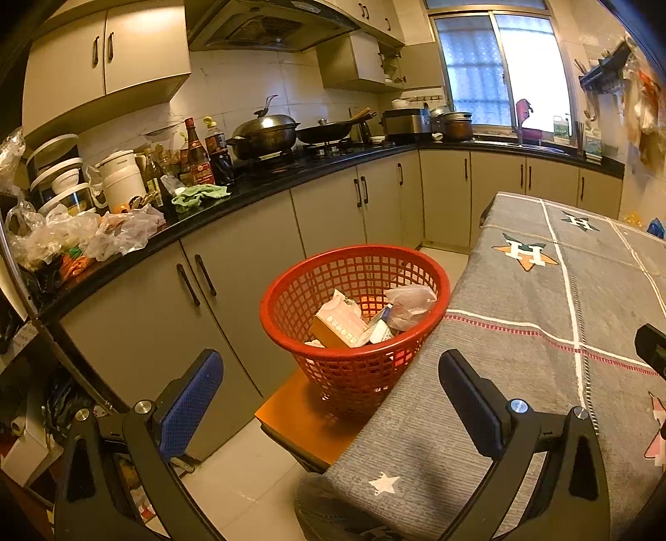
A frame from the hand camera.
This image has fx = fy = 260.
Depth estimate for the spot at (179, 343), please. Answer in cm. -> 60.3 cm
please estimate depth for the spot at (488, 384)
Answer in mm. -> 74 mm
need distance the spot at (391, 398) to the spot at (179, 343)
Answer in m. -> 0.648 m
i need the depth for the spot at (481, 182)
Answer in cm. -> 133.3 cm
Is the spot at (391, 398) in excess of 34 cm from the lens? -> nope
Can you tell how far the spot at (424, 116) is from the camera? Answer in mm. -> 1405 mm
